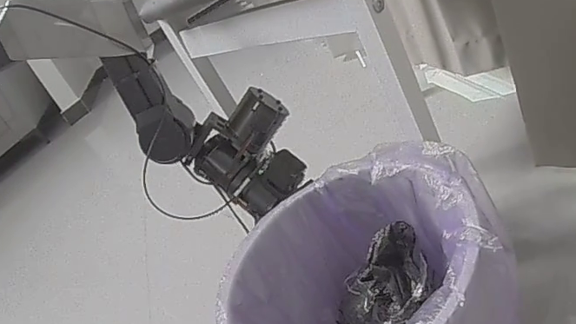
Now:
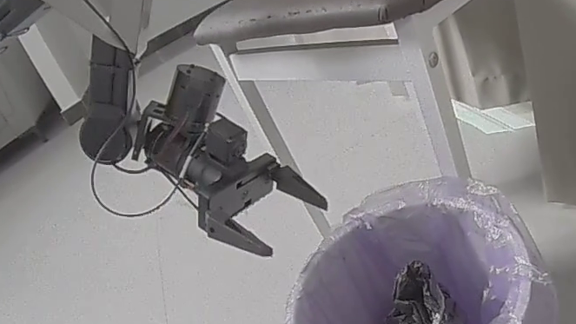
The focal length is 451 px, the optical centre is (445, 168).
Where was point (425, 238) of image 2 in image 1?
[379, 202]
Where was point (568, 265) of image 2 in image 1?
[563, 232]
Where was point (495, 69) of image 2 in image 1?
[476, 32]
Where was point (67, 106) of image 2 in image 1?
[66, 107]
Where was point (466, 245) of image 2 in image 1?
[420, 208]
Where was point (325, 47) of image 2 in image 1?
[269, 7]
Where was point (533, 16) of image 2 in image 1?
out of view
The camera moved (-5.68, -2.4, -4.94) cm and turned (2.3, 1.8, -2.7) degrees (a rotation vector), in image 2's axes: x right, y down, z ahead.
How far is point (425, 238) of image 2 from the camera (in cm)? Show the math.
Match in image 1: (379, 202)
Lens distortion: small
With the camera's turn undone = (379, 202) rotated by (-2.3, -1.8, 2.7) degrees = (362, 217)
Disparity in x = 362 − 425 = -63 px
Pixels from centre = 362 − 445 = -83 px
Depth = (focal length × move right − pixels from centre × move ahead) ÷ disparity = (451 × (-5.68) − (-83) × (-4.94)) ÷ (-63) = (-2561.68 − 410.02) ÷ (-63) = -2971.7 ÷ (-63) = 47.2 cm
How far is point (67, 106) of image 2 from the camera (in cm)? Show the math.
Match in image 1: (66, 107)
Lens distortion: too large to triangulate
Depth ≈ 188.0 cm
